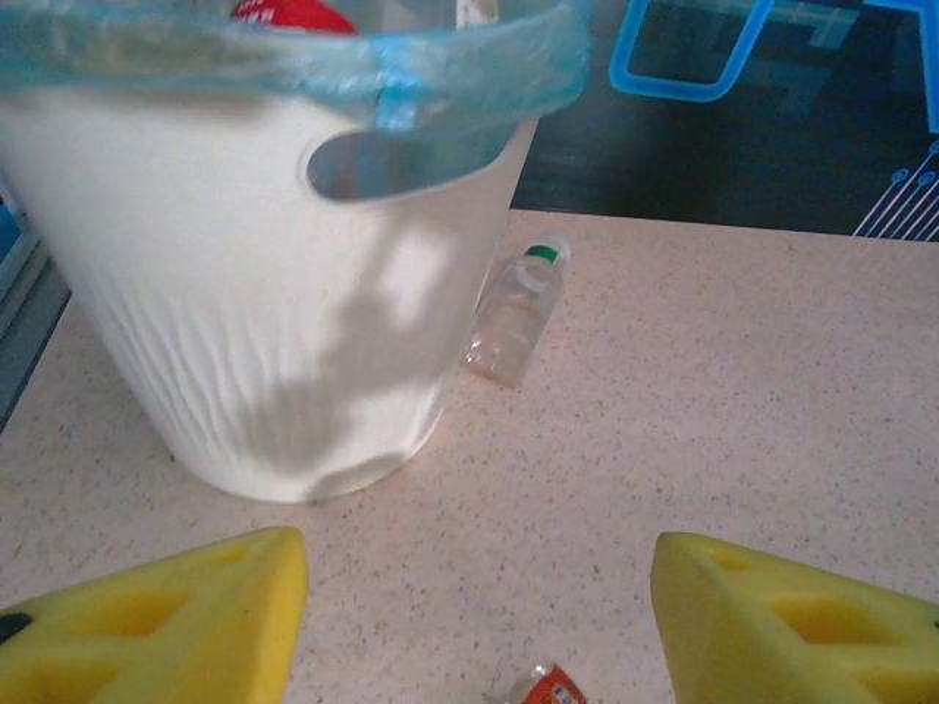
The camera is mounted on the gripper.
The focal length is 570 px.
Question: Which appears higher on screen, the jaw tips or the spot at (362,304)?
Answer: The spot at (362,304).

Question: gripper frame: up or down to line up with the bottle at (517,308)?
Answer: Down.

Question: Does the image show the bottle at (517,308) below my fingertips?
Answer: No.

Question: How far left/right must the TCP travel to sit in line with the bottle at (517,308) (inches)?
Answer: 1.2 in to the right.

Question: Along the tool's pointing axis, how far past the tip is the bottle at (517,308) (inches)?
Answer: About 14.5 in.

